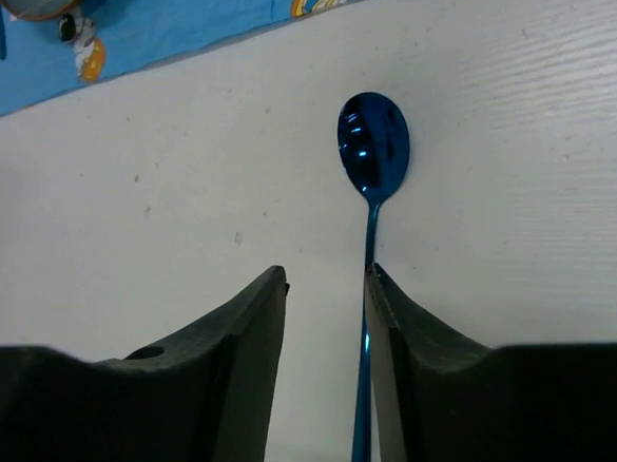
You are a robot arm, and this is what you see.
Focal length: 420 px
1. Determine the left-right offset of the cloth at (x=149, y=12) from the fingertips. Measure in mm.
Probably 132 millimetres to the left.
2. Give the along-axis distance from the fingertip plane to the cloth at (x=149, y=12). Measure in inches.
8.9 inches from the fingertips.
